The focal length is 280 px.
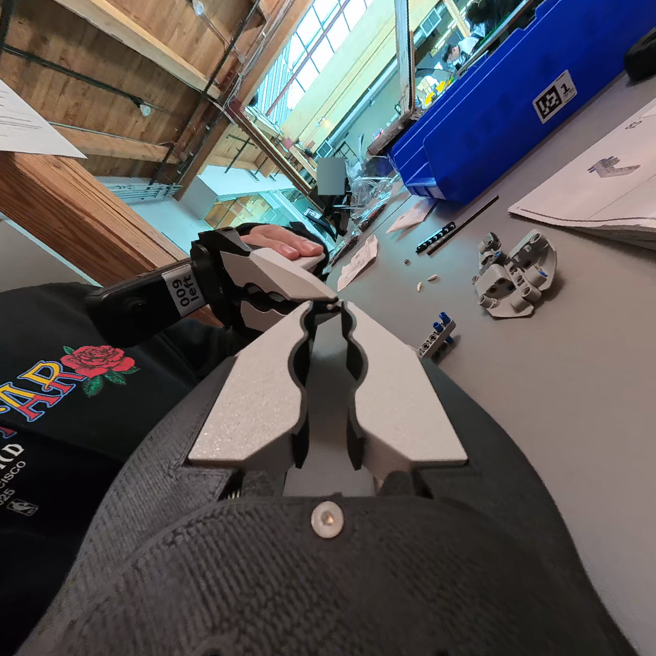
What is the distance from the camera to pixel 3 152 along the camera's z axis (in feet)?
2.172

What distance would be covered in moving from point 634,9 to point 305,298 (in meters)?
0.462

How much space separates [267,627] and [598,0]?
1.701ft

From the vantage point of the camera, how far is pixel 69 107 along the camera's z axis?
2881mm

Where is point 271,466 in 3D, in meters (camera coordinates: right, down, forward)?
(-0.014, 0.035, 0.069)

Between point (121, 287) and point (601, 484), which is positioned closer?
point (601, 484)

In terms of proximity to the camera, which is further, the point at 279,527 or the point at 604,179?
the point at 604,179

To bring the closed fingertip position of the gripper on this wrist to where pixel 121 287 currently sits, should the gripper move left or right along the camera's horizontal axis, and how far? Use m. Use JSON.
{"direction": "left", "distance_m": 0.149}

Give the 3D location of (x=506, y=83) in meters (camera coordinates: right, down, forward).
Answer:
(0.199, -0.273, 0.307)

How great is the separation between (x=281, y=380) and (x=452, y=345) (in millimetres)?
161

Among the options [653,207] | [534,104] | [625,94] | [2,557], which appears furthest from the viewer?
[534,104]

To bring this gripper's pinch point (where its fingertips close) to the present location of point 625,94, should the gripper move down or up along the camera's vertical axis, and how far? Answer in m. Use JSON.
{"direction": "up", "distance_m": 0.214}

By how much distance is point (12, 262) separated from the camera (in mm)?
2493

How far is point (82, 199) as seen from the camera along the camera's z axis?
0.734 metres

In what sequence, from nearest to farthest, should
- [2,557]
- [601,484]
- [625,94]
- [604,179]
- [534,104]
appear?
1. [601,484]
2. [2,557]
3. [604,179]
4. [625,94]
5. [534,104]

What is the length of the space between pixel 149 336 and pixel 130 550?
0.654ft

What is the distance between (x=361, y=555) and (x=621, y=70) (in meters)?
0.523

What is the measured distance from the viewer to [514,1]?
2898mm

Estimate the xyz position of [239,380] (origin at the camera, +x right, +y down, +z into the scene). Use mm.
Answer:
(-27, 16, 84)

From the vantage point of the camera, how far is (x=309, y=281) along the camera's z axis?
15.6cm

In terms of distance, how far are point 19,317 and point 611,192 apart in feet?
1.679

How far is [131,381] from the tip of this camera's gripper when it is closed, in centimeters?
25.2

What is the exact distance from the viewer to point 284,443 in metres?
0.069

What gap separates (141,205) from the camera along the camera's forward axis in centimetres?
405.0

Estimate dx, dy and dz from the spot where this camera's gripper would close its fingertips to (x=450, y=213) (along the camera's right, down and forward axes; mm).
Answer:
(178, -152, 246)

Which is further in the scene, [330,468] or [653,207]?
[330,468]

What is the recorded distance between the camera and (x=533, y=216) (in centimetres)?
23.4
